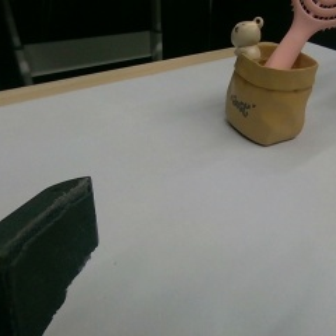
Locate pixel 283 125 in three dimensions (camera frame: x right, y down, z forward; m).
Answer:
(0.109, -0.040, 0.274)

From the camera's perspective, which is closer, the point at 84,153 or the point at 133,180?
the point at 133,180

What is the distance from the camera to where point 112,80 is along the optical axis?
478 millimetres

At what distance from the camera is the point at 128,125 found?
1.062ft

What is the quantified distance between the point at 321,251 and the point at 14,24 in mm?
1626

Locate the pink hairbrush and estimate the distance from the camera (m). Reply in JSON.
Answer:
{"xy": [326, 21], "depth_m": 0.254}

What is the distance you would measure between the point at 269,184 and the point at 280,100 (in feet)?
0.250

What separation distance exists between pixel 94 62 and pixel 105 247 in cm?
174.2

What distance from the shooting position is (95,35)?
1.702 m

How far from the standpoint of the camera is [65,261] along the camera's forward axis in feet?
0.257

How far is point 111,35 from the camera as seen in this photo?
1744mm

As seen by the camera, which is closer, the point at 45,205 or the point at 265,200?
the point at 45,205

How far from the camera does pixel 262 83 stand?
0.836 feet

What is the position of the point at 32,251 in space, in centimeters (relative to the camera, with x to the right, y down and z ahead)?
(-2.7, 1.7, 6.7)

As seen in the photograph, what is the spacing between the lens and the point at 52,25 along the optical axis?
157.3 centimetres

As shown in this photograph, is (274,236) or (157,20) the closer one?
(274,236)

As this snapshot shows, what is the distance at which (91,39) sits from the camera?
170.3cm

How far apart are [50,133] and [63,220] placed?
0.824ft
